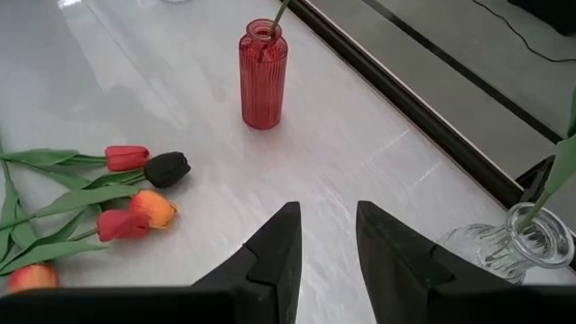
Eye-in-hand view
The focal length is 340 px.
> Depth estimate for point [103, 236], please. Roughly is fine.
32 cm
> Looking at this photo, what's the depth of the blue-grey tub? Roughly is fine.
not found
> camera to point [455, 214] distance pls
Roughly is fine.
39 cm
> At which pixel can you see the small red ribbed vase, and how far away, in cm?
[262, 74], 36 cm
